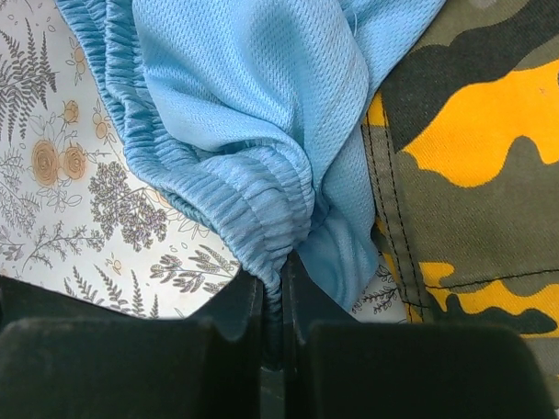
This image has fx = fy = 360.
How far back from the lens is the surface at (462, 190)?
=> Close to 11.6 centimetres.
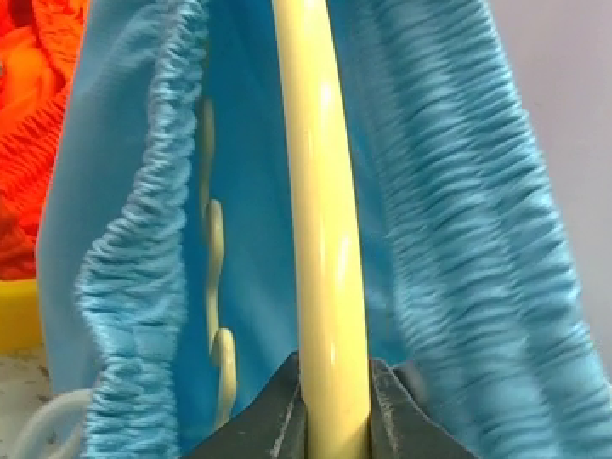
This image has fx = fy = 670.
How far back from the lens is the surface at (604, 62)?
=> Close to 68.1 centimetres.
